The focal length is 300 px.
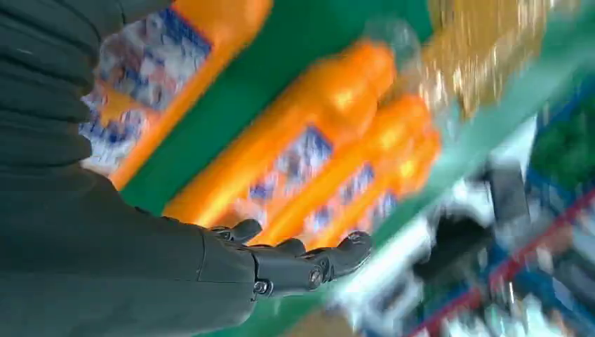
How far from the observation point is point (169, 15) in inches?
6.04

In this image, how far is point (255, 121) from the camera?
0.298m

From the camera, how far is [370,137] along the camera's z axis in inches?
12.79

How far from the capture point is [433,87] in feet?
1.198

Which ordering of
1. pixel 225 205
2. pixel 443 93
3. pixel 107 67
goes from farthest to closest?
1. pixel 443 93
2. pixel 225 205
3. pixel 107 67

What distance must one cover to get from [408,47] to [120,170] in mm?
281

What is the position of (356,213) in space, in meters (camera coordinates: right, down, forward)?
(0.075, 0.055, 0.390)

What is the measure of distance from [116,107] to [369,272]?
2.358 ft

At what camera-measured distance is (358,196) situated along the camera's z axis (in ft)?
1.195

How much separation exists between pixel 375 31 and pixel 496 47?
0.199 metres

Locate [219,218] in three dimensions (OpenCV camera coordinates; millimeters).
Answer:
(-71, 43, 273)

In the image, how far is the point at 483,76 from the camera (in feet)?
1.344

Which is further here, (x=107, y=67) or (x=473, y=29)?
(x=473, y=29)

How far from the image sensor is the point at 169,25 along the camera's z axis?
0.156 meters

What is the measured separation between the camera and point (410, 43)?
304 millimetres

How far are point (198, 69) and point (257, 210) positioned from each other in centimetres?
14.8

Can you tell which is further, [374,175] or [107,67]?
[374,175]
